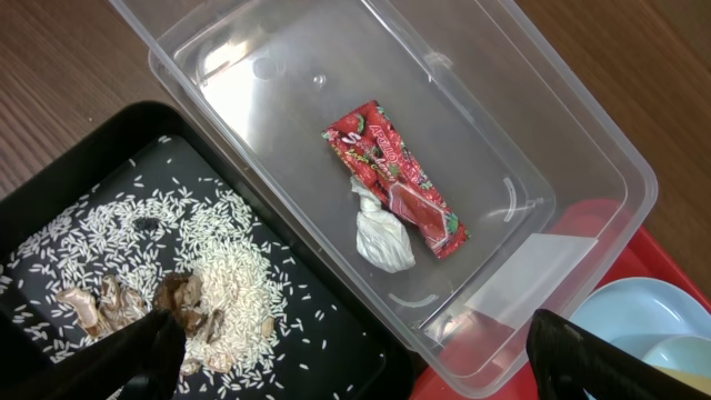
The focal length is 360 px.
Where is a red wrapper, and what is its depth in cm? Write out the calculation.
Location: (363, 138)
Endpoints: (346, 115), (454, 248)
Size in the image = √((454 - 346)² + (248 - 115)²) = 171 px
Actual size ≈ 13.4 cm
Distance = focal length × actual size / size in the image = 360 × 13.4 / 171 = 28.2 cm
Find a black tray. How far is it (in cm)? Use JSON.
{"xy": [363, 359], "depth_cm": 27.7}
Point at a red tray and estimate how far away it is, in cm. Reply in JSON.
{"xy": [646, 260], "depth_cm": 32.8}
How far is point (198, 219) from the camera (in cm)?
26.8
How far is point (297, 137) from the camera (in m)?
0.290
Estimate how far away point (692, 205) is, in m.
0.355
